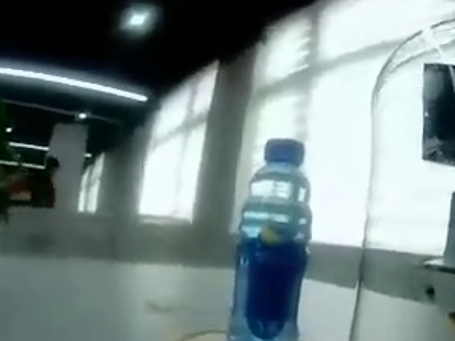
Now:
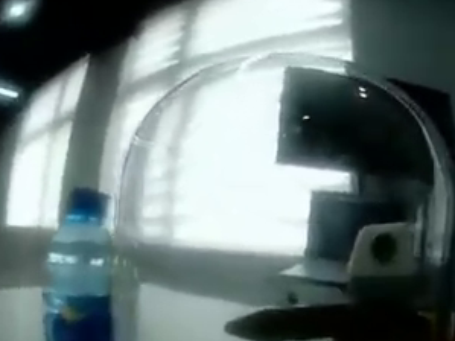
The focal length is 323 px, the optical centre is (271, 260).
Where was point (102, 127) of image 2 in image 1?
[237, 127]
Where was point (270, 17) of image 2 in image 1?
[391, 20]
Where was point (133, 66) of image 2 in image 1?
[264, 70]
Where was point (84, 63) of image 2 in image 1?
[213, 68]
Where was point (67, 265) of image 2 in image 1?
[278, 190]
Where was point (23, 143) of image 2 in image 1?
[155, 143]
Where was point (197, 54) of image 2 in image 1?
[325, 58]
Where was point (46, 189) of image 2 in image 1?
[180, 184]
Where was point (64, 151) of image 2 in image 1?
[199, 149]
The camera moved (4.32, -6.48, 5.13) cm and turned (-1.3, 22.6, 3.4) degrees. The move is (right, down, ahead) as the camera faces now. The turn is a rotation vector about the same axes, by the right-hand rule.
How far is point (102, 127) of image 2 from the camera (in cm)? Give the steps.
Same point in image 1: (237, 127)
Lens distortion: too large to triangulate
Depth by eye ≈ 210.5 cm
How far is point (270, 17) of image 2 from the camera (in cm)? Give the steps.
Same point in image 1: (391, 20)
Lens distortion: too large to triangulate
Depth by eye ≈ 151.0 cm
